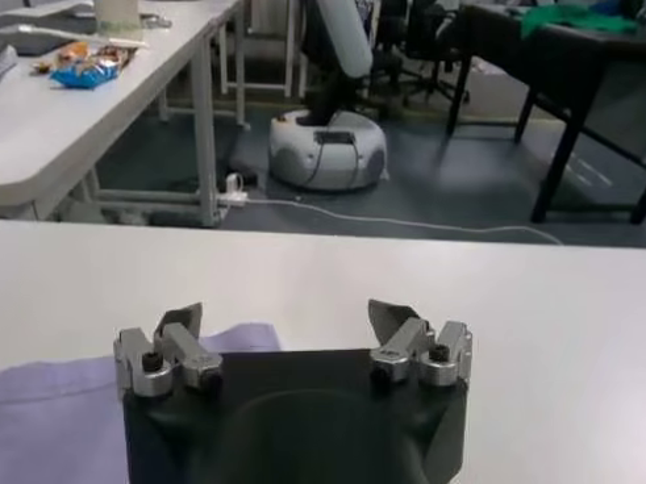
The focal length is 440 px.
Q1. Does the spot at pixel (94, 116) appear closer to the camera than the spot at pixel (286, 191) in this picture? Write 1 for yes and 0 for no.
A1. 1

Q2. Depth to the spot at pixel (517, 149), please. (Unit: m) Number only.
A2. 2.82

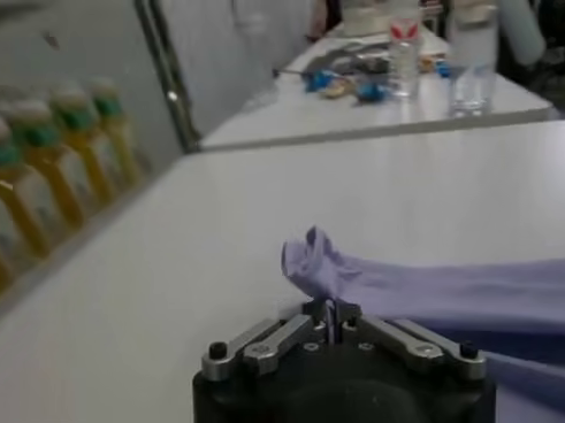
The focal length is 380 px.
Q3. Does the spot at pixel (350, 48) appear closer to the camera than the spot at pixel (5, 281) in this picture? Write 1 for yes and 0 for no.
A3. 0

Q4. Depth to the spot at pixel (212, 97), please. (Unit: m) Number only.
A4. 2.32

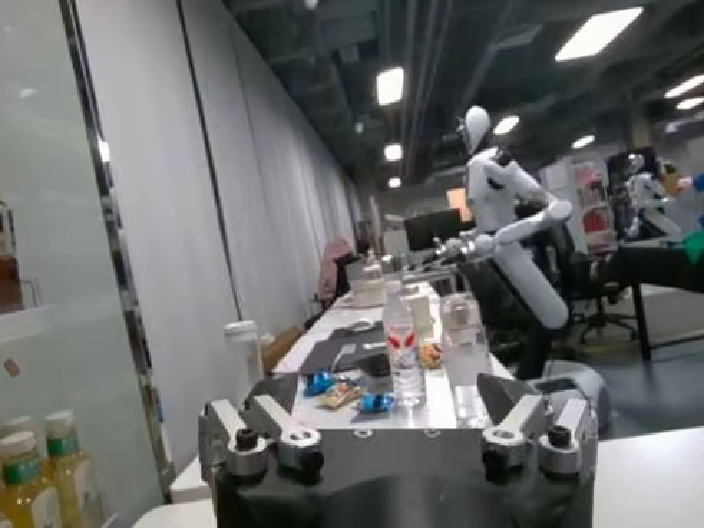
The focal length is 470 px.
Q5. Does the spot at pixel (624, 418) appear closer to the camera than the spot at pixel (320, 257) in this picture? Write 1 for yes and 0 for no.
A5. 1

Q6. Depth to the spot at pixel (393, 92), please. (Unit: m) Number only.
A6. 5.76

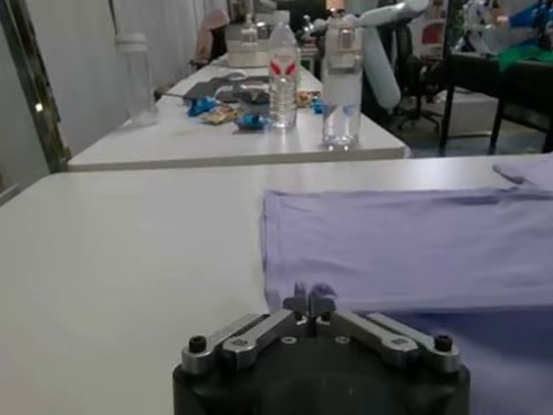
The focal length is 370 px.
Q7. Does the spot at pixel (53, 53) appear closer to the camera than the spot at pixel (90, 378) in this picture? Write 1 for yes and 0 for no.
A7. 0

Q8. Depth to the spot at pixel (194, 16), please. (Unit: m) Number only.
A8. 5.29

